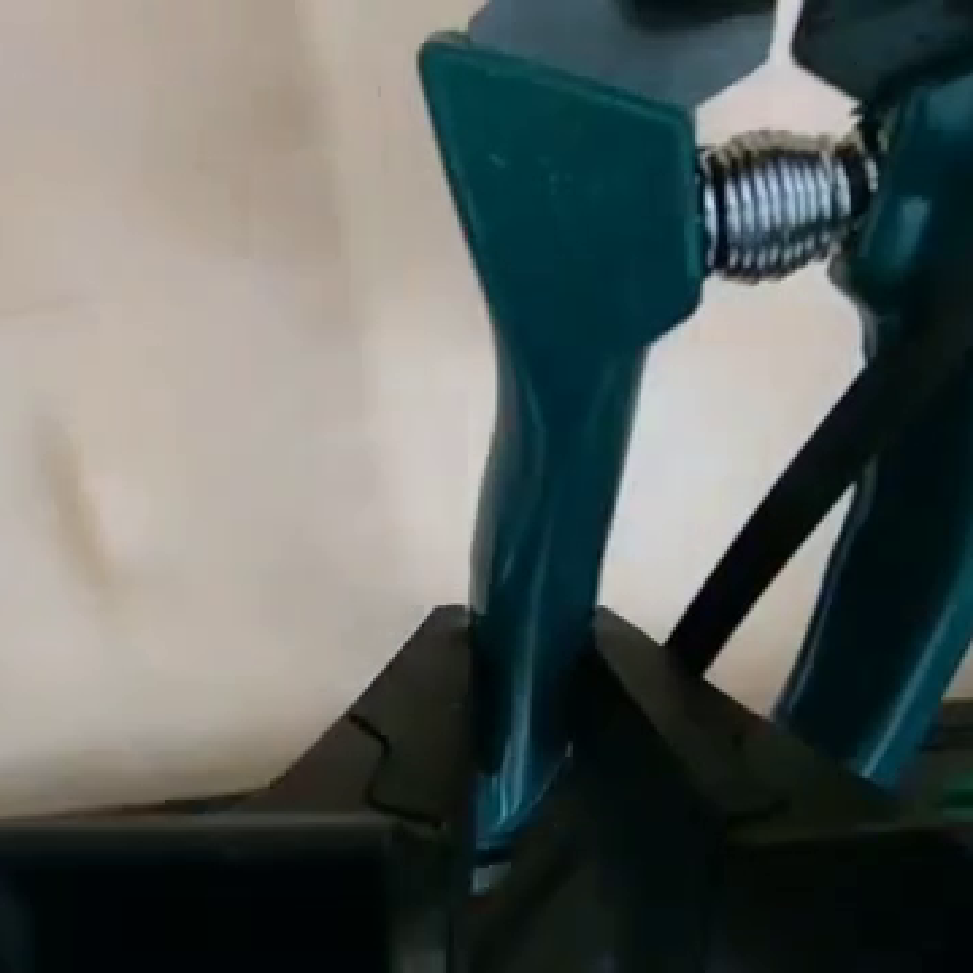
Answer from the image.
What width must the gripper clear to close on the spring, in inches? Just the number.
0.5
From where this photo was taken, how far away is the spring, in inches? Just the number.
2.6
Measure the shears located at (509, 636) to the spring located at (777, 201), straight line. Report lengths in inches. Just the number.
1.8
